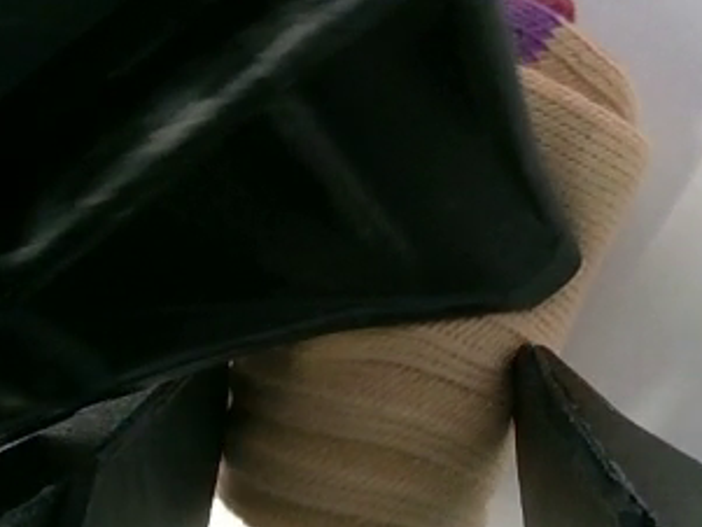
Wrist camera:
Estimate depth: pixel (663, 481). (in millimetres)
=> 88mm
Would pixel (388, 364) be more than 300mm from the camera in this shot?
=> No
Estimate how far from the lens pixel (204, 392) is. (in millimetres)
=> 134mm
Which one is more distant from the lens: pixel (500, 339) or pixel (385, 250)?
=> Pixel (500, 339)
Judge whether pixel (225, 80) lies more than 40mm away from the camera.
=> Yes
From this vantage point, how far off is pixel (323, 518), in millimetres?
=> 137mm
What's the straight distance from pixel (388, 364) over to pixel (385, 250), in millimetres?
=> 22mm
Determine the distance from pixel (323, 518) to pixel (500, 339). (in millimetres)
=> 38mm
